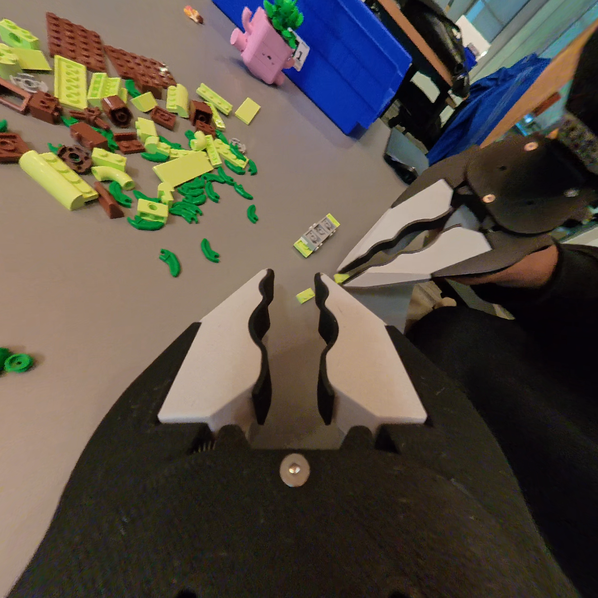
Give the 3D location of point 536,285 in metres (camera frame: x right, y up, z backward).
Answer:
(0.215, 0.012, -0.227)

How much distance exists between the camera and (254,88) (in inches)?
12.36

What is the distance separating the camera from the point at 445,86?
1.343 meters

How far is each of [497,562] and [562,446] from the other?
175 mm

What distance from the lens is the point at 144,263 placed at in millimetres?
149

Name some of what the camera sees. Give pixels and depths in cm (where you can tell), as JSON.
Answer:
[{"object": "grey table", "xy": [81, 307], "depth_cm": 12.3}, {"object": "blue bin", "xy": [349, 74], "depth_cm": 34.8}, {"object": "lime plate", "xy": [340, 277]}]

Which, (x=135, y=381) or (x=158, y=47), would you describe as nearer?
(x=135, y=381)

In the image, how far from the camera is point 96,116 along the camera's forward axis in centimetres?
16.6

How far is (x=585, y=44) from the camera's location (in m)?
0.104

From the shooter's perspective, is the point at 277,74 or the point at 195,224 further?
the point at 277,74

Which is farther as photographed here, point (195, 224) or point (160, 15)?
point (160, 15)

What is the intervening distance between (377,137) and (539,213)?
420 millimetres

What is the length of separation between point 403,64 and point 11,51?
0.556m

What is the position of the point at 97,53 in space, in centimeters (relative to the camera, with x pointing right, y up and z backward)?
(-15.6, 19.0, -19.4)

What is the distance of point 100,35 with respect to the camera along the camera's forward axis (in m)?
0.211

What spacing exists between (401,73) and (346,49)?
0.707ft

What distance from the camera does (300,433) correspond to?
15.4 cm

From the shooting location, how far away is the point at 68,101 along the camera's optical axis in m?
0.166
